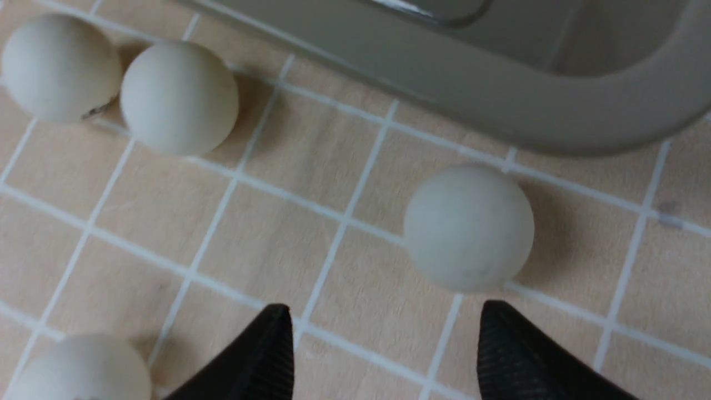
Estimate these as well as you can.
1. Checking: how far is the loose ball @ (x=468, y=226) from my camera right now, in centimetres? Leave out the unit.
14.3
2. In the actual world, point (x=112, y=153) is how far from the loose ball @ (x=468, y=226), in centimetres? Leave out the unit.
14.9
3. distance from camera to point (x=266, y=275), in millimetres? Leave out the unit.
185
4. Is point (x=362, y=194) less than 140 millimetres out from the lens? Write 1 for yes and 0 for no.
0
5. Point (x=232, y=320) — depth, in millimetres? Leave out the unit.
183
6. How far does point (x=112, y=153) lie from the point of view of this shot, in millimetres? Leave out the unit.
206
